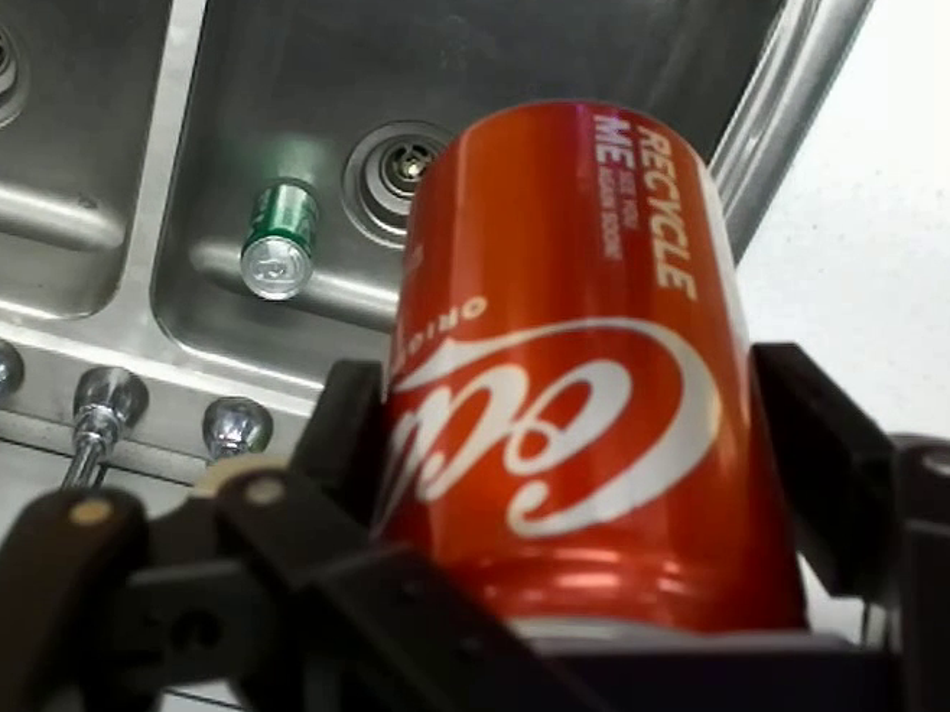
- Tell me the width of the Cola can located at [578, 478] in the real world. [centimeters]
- Looks like 5.0 centimeters.
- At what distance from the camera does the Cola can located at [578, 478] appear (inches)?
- That's 5.0 inches.
